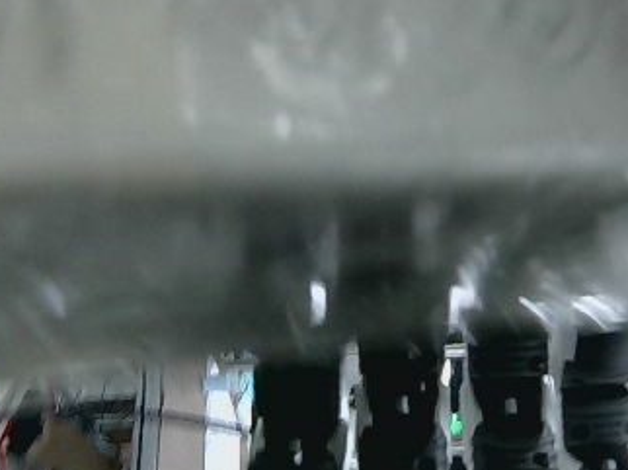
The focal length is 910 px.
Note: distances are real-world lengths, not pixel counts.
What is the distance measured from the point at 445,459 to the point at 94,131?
0.387 feet

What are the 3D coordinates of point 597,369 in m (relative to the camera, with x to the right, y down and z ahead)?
(0.060, 0.029, 0.187)

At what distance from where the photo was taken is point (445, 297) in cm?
11.2

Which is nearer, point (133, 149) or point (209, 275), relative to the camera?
point (133, 149)

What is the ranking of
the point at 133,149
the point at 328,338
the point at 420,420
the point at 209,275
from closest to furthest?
1. the point at 133,149
2. the point at 209,275
3. the point at 328,338
4. the point at 420,420

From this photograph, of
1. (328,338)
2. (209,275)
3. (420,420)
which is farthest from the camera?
(420,420)

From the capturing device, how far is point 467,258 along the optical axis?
10.2 centimetres

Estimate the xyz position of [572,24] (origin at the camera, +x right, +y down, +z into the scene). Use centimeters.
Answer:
(2.5, -2.1, 8.7)

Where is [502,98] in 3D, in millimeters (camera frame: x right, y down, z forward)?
(18, -13, 85)

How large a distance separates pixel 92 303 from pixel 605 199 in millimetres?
58

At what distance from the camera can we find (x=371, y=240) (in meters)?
0.10

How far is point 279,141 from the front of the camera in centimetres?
8.2

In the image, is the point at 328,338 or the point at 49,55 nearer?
the point at 49,55

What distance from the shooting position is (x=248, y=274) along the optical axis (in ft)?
0.34

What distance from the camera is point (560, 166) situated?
0.08 m

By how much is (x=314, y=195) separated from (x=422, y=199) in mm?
11

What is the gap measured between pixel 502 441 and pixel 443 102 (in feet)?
0.35

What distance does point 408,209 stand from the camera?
0.09 metres

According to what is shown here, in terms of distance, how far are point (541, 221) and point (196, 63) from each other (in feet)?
0.13

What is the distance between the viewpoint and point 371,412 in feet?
0.57

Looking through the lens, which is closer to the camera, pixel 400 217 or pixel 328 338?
pixel 400 217

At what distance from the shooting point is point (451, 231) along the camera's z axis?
95 mm
